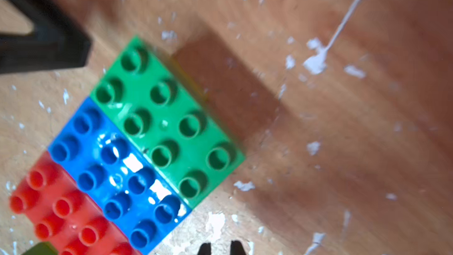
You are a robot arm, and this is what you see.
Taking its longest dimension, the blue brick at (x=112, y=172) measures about 6.4 centimetres.
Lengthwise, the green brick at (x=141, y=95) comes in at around 6.3 centimetres.
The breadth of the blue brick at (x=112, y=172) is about 3.2 centimetres.
